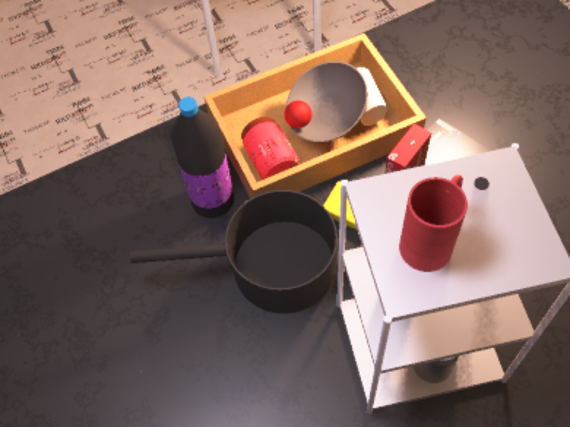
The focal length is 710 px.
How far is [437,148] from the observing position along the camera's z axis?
4.763 feet

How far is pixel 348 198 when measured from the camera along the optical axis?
951 mm

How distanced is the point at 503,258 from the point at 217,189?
613mm

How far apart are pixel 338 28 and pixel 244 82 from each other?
136.2 centimetres

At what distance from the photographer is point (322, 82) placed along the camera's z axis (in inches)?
58.92

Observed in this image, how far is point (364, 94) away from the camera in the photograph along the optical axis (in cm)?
143.2

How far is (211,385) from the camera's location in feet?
4.134

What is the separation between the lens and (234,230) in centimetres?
132.2

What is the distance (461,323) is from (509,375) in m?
0.205

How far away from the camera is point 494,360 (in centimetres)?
124.4

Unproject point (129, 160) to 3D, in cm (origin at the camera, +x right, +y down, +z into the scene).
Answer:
(-33.1, -11.4, 150.8)

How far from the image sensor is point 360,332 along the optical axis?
128.0 cm

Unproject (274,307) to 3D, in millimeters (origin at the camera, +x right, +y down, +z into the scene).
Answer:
(-20, 170, 1298)

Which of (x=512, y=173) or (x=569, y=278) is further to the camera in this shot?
(x=512, y=173)

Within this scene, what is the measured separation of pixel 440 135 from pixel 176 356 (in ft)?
2.253

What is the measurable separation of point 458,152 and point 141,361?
73.9cm

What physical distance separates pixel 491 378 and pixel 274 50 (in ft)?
5.853

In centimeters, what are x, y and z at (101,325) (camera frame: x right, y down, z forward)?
(-34.1, 20.8, 132.5)

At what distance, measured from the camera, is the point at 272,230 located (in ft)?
4.602
